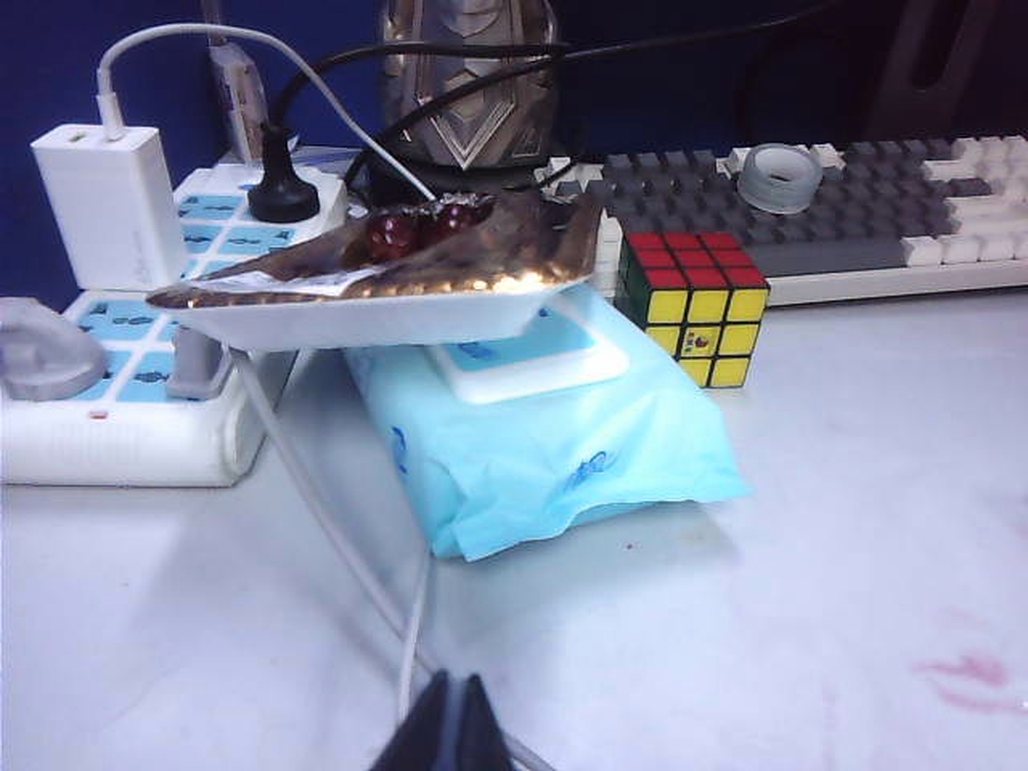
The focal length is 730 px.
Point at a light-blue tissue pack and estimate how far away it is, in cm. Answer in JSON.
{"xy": [501, 474], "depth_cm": 24.5}
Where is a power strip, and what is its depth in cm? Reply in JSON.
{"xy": [122, 432], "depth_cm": 27.0}
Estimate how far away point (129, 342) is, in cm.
31.6
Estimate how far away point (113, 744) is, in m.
0.209
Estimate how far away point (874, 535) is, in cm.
28.1
